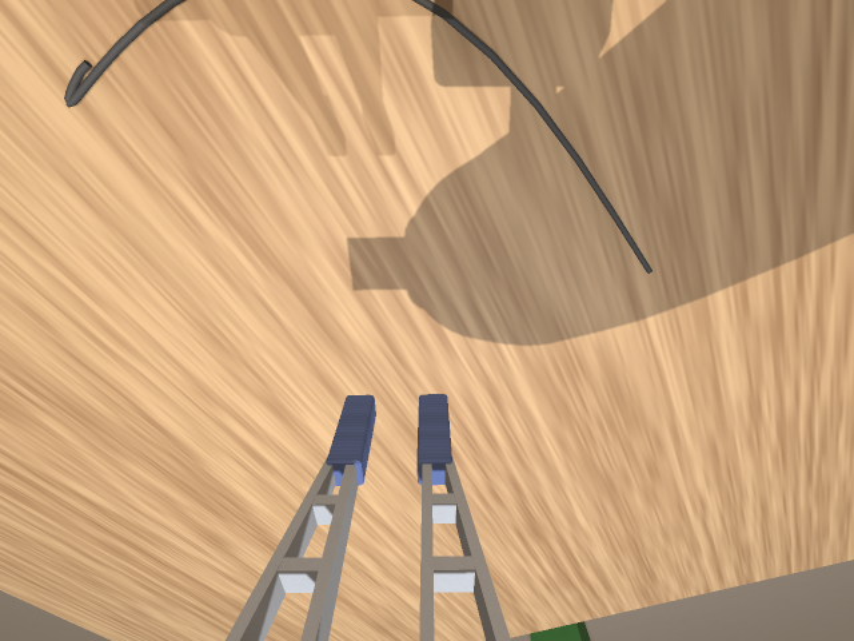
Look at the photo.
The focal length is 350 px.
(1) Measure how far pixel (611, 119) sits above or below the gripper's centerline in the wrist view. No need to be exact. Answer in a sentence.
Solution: To bring the jaws onto pixel (611, 119) vertically in the wrist view, the gripper should travel 0.08 metres up.
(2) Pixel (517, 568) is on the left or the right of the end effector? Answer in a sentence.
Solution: With respect to the fingers, pixel (517, 568) is located on the right.
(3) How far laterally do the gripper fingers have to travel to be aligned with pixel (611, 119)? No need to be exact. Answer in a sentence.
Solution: The lateral offset of pixel (611, 119) from the gripper fingertips is 0.10 metres to the right.
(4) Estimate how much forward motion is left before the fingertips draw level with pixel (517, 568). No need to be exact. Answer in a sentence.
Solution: The approach-axis offset between the TCP and pixel (517, 568) is 0.12 metres.
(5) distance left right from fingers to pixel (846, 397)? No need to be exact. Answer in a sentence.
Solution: The left/right displacement of pixel (846, 397) relative to the tool tip is 0.31 metres to the right.
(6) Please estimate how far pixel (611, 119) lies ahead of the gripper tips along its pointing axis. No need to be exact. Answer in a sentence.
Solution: In the gripper's forward direction, the gap from the tips to pixel (611, 119) measures 0.11 metres.
